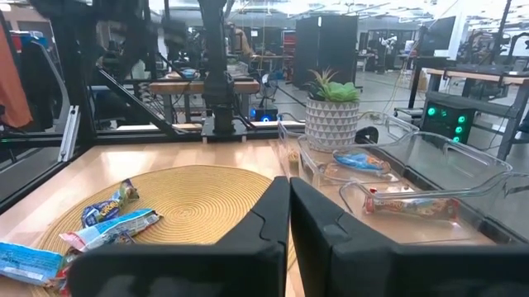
how far left or right do the fingers have to go to be in line with the wrapper at (102, 211)
Use cm. A rough figure will do. -> 23 centimeters left
Please estimate how far the wrapper at (102, 211) lies ahead of the gripper tips along its pointing axis. Use cm. A rough figure will do. -> 21 centimeters
In the image, to point at the wrapper at (102, 211), up or down for the end effector? -> Down
